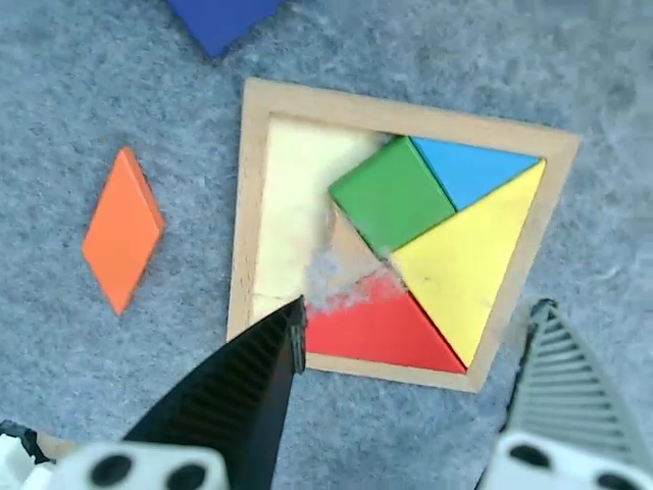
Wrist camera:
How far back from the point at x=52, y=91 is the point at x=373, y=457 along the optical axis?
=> 7.3 centimeters
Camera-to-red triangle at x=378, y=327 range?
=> 19.7 centimeters
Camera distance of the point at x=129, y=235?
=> 18.1 centimeters
